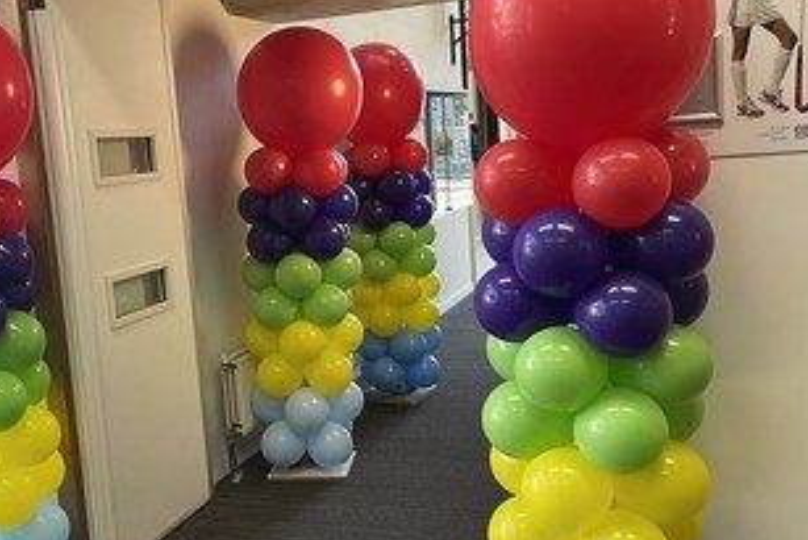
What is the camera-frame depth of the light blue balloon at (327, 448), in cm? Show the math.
Edge pixels: (313, 464), (348, 429)
Physical span parallel to the image plane ≈ 22.1 cm
Span in pixels = √((348 - 313)² + (464 - 429)²) = 49 px
Focal length ≈ 990 px
Distance = focal length × physical span / span in pixels = 990 × 22.1 / 49 = 446.5 cm
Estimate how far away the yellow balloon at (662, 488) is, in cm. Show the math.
Edge pixels: (618, 507), (700, 455)
Physical span parallel to the image plane ≈ 21.9 cm
Span in pixels = √((700 - 618)² + (507 - 455)²) = 97 px
Distance = focal length × physical span / span in pixels = 990 × 21.9 / 97 = 223.5 cm
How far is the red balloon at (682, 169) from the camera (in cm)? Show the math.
Edge pixels: (670, 127), (693, 200)
Physical span parallel to the image plane ≈ 17.2 cm
Span in pixels = √((693 - 670)² + (200 - 127)²) = 77 px
Distance = focal length × physical span / span in pixels = 990 × 17.2 / 77 = 221.1 cm
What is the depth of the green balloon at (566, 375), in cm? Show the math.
Edge pixels: (512, 370), (608, 370)
Physical span parallel to the image plane ≈ 20.9 cm
Span in pixels = 608 - 512 = 96 px
Distance = focal length × physical span / span in pixels = 990 × 20.9 / 96 = 215.5 cm
